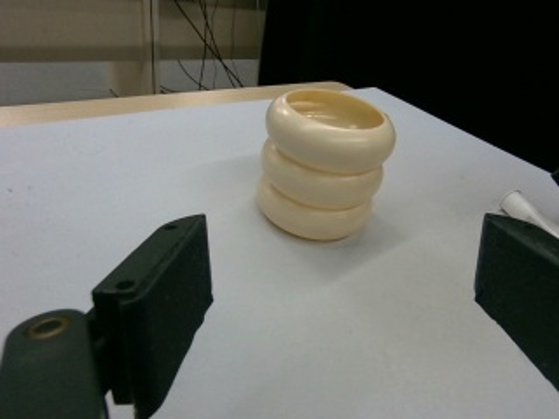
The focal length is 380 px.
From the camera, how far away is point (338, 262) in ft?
0.992

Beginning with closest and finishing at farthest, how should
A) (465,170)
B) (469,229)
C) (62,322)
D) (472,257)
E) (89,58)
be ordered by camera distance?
(62,322), (472,257), (469,229), (465,170), (89,58)

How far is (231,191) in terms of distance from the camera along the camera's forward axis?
1.196 ft

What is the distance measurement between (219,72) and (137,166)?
1586mm

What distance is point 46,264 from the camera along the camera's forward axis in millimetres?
265

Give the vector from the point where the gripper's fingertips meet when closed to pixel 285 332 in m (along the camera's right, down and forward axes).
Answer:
(-0.016, 0.071, 0.131)

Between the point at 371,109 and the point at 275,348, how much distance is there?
0.668 feet

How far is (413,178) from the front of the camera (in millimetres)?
437

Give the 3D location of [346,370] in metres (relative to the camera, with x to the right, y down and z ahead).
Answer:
(0.041, 0.097, 0.225)

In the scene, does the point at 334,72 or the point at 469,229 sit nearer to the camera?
the point at 469,229

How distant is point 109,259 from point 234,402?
13.7 centimetres

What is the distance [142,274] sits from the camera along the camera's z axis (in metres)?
0.072

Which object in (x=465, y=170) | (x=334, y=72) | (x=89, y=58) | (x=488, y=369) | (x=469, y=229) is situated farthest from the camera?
(x=89, y=58)

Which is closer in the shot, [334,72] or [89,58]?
[334,72]

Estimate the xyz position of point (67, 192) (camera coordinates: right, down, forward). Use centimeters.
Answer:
(-17.4, -1.4, 32.9)

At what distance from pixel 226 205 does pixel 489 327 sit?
23.5 centimetres

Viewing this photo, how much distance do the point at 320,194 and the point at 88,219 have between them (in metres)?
0.181

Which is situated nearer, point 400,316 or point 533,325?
point 533,325

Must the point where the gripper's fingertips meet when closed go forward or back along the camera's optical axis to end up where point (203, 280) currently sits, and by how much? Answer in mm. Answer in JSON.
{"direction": "back", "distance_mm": 19}

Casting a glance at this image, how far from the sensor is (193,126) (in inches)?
18.20

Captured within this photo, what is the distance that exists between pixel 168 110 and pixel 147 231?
0.772 ft

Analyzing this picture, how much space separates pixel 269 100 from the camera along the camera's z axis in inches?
22.55

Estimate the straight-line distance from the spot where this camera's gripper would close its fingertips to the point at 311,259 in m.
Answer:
0.192

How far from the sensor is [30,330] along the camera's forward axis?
0.064 metres

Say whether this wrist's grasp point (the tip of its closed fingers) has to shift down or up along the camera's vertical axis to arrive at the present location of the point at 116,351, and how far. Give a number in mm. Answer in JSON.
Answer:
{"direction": "down", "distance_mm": 18}

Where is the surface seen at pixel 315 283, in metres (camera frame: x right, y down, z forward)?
(0.027, 0.055, 0.280)

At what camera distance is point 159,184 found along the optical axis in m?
0.357
